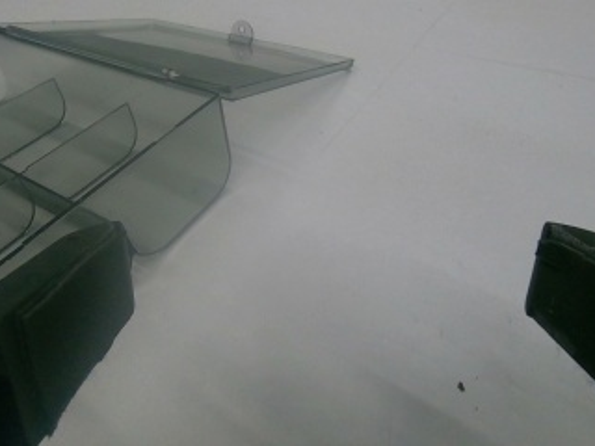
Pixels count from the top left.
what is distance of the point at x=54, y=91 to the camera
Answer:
218 mm
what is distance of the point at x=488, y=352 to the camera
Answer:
127 mm
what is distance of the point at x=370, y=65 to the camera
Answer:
260 mm
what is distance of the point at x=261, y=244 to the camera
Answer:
162 mm
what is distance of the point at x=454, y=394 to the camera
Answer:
119 mm
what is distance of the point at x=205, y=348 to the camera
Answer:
133 mm
